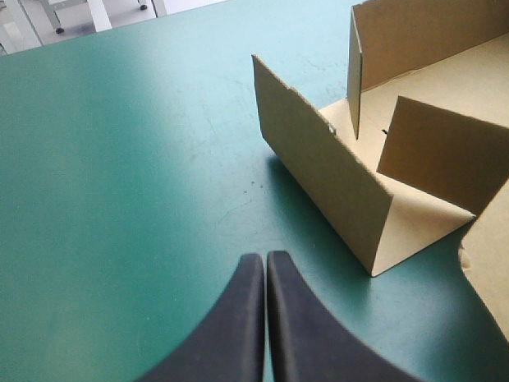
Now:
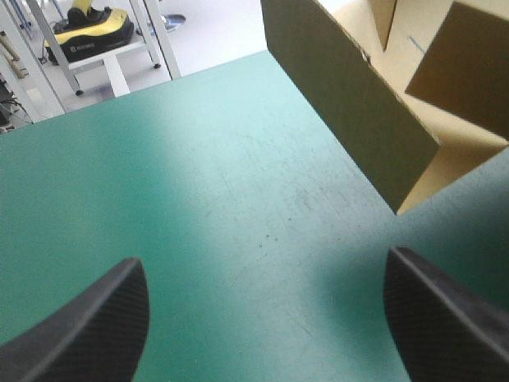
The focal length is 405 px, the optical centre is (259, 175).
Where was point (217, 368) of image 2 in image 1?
[197, 306]
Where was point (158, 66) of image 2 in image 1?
[145, 7]
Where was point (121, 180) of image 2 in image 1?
[102, 118]
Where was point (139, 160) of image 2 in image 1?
[122, 99]
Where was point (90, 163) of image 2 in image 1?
[70, 100]
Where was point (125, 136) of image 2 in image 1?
[107, 74]
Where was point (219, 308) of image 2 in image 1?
[201, 250]
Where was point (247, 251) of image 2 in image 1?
[232, 197]
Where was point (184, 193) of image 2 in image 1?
[168, 135]
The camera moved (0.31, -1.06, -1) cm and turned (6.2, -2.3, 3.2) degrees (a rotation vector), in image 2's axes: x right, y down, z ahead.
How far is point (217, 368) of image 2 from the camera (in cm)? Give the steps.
Match in image 1: (197, 306)
Lens distortion: small
Corrected for the turn = (197, 306) rotated by (-6.2, 2.3, -3.2) degrees = (220, 359)
Shift in y = 359 - 368 = -9 px, too small to triangulate
Depth ≈ 31.2 cm
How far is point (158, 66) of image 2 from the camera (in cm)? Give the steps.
Match in image 1: (145, 7)
Lens distortion: small
Corrected for the turn = (145, 7) rotated by (-6.2, 2.3, -3.2) degrees = (159, 64)
Shift in y = 64 - 66 = -2 px, too small to triangulate
Depth ≈ 304.2 cm
